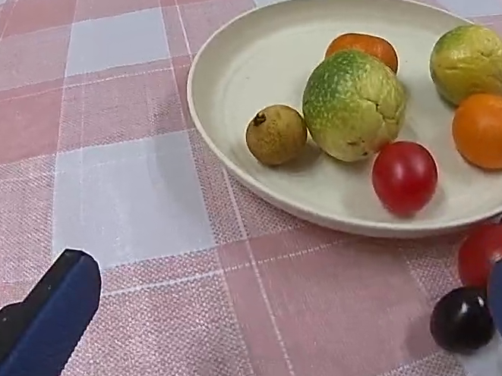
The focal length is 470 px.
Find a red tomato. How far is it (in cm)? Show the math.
Pixel: (405, 169)
Edges: (371, 178), (437, 178)
Span in pixels = 437 - 371 = 66 px
Actual span ≈ 2.8 cm
Distance = focal length · actual span / span in pixels = 470 · 2.8 / 66 = 19.9 cm
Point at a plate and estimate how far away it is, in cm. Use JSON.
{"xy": [257, 63], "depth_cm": 27.3}
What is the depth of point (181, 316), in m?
0.161
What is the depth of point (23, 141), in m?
0.228
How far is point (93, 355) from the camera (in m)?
0.144
